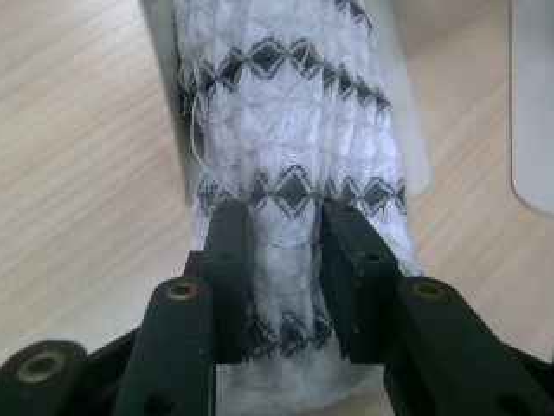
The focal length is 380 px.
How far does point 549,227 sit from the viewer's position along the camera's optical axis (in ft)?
0.434

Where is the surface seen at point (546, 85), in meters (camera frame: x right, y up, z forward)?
(0.106, 0.048, 0.156)

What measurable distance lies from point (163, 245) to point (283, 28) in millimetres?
75

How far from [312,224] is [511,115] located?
0.107m

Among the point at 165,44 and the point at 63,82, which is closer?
the point at 165,44

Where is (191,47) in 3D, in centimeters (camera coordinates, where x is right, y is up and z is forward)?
(-2.3, 4.2, 9.8)

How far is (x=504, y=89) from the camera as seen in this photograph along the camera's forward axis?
0.154m

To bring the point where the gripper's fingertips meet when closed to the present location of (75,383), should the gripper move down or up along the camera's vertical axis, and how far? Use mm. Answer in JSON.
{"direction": "down", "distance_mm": 17}

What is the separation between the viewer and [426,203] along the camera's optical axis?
13.3 cm

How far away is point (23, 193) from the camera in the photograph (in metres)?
0.126

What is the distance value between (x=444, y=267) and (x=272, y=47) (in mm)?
86

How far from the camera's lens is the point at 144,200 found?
0.127 meters

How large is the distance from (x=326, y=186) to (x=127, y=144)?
0.080 m

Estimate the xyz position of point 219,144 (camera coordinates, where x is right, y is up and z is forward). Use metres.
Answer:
(-0.015, 0.016, 0.097)

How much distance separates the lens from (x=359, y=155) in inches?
4.00

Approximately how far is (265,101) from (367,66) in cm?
3.6

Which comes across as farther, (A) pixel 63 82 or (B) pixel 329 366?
(A) pixel 63 82

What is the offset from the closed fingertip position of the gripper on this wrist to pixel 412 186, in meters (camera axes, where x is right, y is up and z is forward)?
(0.046, 0.015, 0.020)

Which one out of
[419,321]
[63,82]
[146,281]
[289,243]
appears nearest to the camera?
[419,321]

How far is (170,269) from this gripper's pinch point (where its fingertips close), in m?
0.037

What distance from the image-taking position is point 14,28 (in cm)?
15.4

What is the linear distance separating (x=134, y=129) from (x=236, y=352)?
0.099 meters

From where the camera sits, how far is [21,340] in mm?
108

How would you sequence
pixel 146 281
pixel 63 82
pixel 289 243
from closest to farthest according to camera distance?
1. pixel 289 243
2. pixel 146 281
3. pixel 63 82

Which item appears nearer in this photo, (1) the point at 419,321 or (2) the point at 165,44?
(1) the point at 419,321

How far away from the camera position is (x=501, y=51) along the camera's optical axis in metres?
0.162

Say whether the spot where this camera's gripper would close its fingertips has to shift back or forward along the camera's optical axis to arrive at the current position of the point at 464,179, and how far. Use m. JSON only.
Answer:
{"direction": "forward", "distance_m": 0.023}
